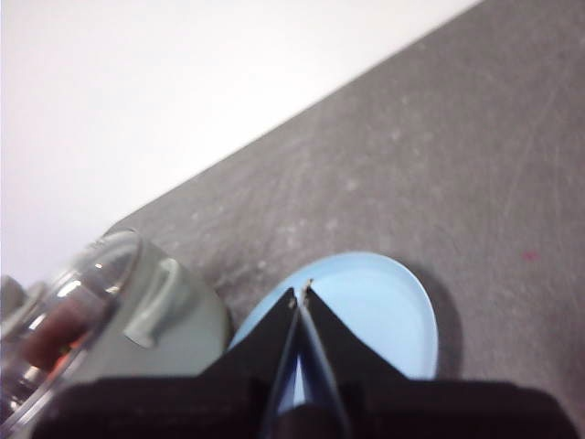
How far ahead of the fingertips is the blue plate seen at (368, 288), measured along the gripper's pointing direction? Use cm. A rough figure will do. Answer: approx. 20 centimetres
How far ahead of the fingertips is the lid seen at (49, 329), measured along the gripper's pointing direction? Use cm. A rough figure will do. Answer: approx. 22 centimetres
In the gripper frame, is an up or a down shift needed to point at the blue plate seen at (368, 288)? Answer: down
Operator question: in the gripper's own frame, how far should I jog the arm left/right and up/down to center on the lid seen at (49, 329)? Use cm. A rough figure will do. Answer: left: 24 centimetres, down: 18 centimetres
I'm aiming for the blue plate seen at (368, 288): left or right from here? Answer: right
